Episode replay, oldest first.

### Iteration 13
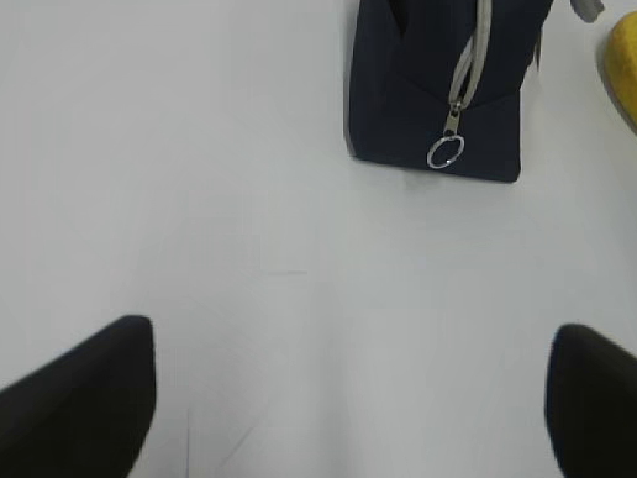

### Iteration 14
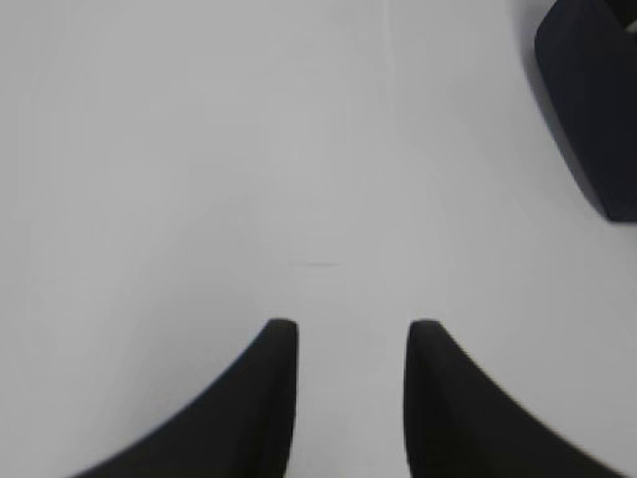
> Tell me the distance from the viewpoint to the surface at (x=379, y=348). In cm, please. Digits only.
38.5
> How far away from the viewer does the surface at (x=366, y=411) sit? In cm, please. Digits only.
35.9
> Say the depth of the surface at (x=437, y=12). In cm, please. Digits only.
61.8
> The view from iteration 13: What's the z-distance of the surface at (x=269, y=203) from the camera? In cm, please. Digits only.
41.7
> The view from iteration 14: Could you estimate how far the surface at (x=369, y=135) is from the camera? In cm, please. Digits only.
50.4
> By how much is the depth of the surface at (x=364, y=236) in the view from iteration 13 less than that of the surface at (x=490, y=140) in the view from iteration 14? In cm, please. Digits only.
10.6
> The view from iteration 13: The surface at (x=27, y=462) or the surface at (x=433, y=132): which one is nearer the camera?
surface at (x=27, y=462)
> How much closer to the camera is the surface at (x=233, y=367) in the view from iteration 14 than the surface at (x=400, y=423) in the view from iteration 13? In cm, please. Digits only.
23.1
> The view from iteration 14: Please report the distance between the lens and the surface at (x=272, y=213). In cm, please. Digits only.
44.9
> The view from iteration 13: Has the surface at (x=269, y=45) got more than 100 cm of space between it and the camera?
No
